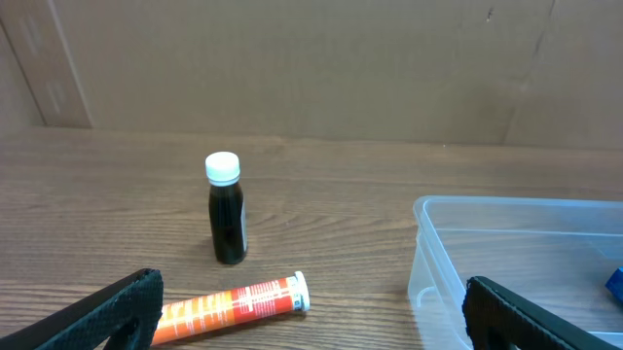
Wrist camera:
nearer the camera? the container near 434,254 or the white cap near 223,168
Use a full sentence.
Depth-wise, of the container near 434,254 and the white cap near 223,168, the nearer is the container.
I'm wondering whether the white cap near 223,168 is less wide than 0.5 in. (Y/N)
N
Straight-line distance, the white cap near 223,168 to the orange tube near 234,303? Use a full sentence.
The distance from the white cap near 223,168 to the orange tube near 234,303 is 4.5 in.
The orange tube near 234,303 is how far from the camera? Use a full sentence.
The orange tube near 234,303 has a depth from the camera of 10.0 in.
